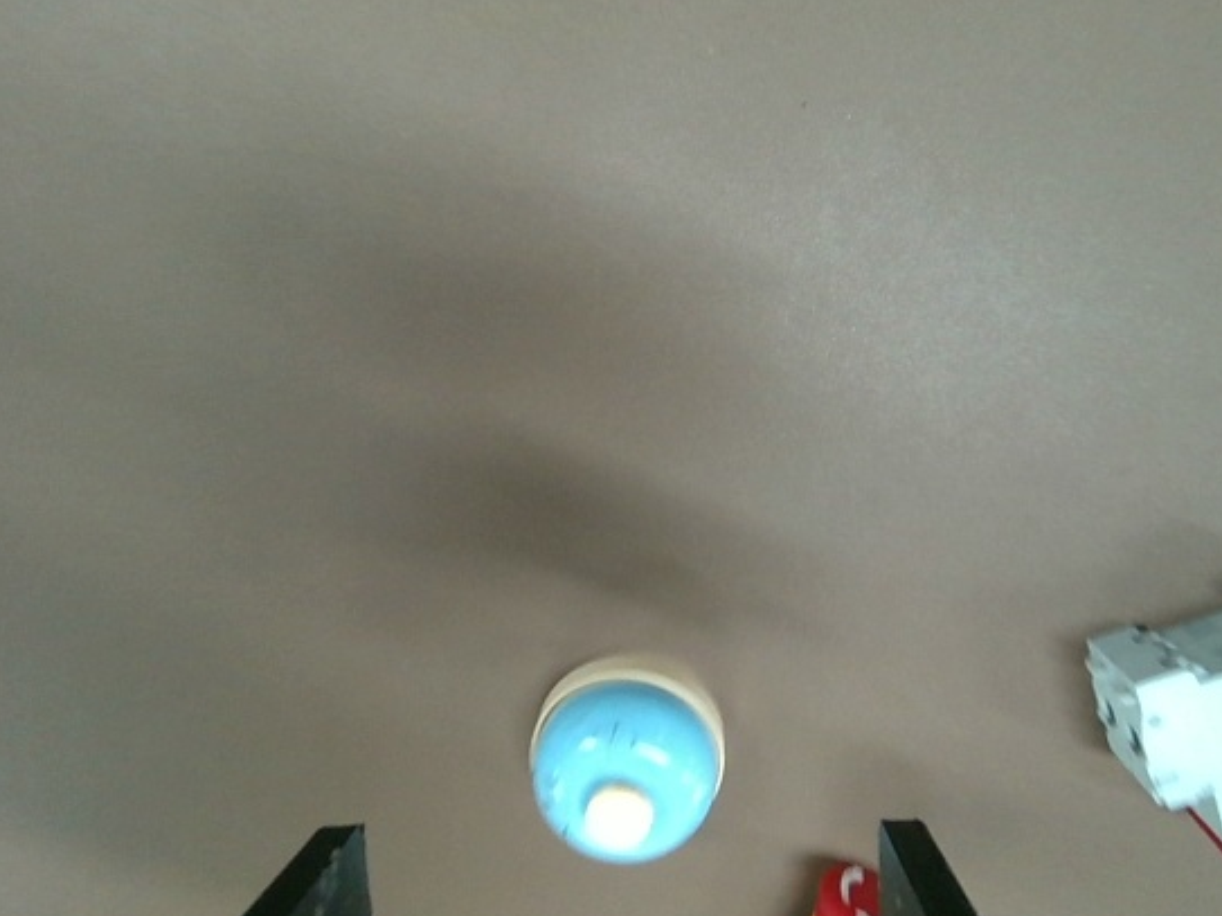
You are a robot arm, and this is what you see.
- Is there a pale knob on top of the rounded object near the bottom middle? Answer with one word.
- Yes
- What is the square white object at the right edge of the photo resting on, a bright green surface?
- No, the surface it rests on is a plain brownish-grey.
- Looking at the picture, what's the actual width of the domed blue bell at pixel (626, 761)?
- 60 millimeters
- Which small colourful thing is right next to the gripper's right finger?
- A red object with white markings
